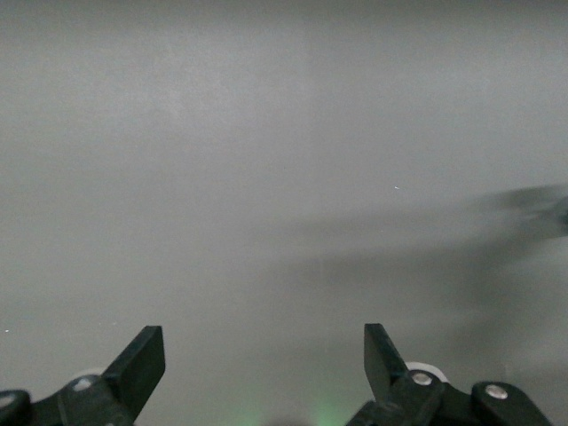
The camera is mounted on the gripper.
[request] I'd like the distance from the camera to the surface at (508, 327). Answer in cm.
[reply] Maybe 63.9 centimeters.
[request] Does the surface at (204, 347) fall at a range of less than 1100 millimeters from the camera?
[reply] yes
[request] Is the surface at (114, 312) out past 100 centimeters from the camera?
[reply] no
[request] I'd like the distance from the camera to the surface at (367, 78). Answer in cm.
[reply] 54.0 centimeters, roughly.
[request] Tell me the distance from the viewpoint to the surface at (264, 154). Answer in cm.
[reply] Somewhere near 55.6 centimeters.
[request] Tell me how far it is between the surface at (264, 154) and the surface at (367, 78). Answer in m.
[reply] That's roughly 0.202 meters.
